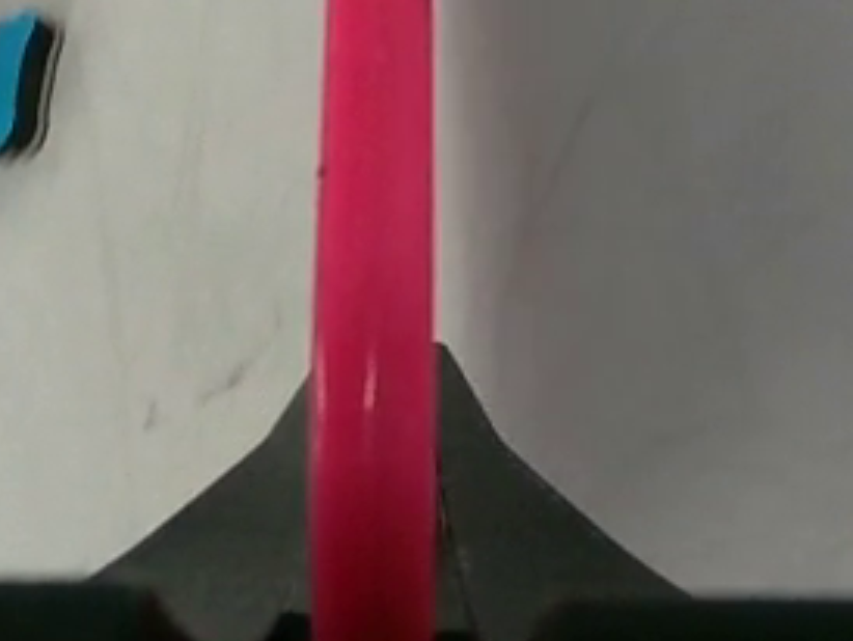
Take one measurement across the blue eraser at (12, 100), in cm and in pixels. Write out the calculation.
Physical size ≈ 7.3 cm
Opposite edges: (0, 159), (30, 13)
Size in the image = √((30 − 0)² + (159 − 13)²) = 149 px
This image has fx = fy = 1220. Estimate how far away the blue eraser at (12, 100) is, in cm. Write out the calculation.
Distance from the camera = focal length × physical size ÷ size in the image = 1220 × 7.3 ÷ 149 = 59.8 cm
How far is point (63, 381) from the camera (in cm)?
51.3
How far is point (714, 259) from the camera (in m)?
0.337
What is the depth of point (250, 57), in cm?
49.5
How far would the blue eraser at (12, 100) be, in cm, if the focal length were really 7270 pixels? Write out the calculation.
Distance from the camera = focal length × physical size ÷ size in the image = 7270 × 7.3 ÷ 149 = 356.2 cm
